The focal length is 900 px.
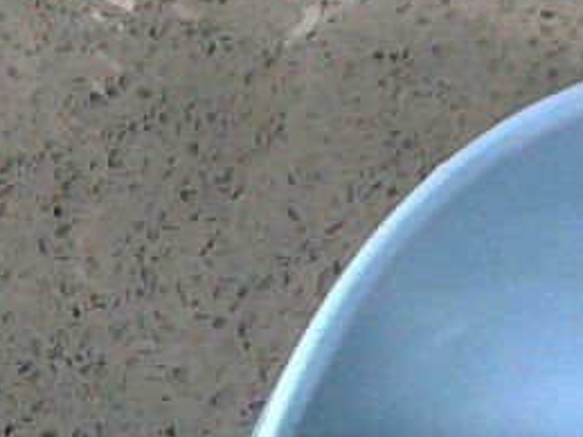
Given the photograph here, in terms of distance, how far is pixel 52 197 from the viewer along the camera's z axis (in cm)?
15.4

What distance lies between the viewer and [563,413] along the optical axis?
0.134m

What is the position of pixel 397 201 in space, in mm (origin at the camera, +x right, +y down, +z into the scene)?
(18, -3, 169)

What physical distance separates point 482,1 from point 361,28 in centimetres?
2.7

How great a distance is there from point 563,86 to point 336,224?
5.7 cm

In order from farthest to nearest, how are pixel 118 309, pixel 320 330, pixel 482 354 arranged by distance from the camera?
1. pixel 118 309
2. pixel 482 354
3. pixel 320 330

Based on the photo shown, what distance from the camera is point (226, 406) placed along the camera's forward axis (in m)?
0.145

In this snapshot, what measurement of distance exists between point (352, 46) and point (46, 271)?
0.075 m

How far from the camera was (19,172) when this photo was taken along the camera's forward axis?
15.4 centimetres

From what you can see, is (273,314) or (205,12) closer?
(273,314)

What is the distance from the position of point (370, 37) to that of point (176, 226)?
5.7cm

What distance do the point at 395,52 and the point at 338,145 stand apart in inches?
0.95

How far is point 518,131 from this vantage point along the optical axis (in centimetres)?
8.9

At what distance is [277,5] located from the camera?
182 mm

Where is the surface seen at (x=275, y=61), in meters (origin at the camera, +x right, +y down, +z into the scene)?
(-0.004, -0.029, 0.176)

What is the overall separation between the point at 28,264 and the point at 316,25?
7.4 cm

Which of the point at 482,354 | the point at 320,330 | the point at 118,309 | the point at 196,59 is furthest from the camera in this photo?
the point at 196,59

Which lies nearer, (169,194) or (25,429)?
(25,429)

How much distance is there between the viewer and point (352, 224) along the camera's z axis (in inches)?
6.49

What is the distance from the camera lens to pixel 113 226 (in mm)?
154

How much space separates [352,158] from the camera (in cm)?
17.1

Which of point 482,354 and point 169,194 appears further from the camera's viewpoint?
point 169,194

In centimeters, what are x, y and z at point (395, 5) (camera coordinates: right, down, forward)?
(1.9, -4.1, 18.8)
